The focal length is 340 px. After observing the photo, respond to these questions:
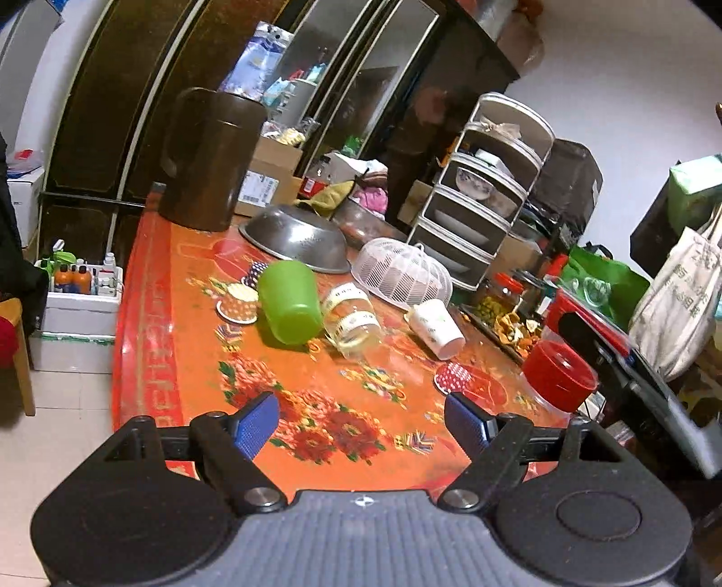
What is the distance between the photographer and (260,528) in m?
0.05

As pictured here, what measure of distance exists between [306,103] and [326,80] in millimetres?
127

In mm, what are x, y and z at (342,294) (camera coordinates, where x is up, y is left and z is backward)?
(28, 22, -388)

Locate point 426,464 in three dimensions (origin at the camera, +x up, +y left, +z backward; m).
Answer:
(-0.138, -0.062, -0.293)

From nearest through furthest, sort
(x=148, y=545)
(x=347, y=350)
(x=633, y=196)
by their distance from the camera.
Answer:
1. (x=148, y=545)
2. (x=347, y=350)
3. (x=633, y=196)

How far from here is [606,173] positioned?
114.5 cm

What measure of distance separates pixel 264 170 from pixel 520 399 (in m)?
0.70

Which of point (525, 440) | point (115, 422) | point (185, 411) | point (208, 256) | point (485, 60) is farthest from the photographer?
point (485, 60)

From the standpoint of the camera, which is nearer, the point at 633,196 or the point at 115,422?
the point at 115,422

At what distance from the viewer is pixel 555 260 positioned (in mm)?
1203

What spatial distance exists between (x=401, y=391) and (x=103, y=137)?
3.839 ft

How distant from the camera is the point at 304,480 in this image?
222 millimetres

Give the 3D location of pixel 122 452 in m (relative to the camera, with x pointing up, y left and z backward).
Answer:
(-0.038, 0.068, -0.073)

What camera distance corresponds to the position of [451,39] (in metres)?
1.11

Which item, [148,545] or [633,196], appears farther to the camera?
[633,196]

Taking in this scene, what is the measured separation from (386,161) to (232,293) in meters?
1.28

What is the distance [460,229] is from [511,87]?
1.47 metres

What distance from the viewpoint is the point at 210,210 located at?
0.54 meters

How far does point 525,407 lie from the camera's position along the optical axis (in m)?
0.50

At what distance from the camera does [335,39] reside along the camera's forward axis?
37.13 inches

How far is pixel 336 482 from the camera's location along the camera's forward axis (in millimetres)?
234

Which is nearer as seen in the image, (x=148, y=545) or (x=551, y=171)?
(x=148, y=545)

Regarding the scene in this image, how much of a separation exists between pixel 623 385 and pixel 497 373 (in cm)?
47.6
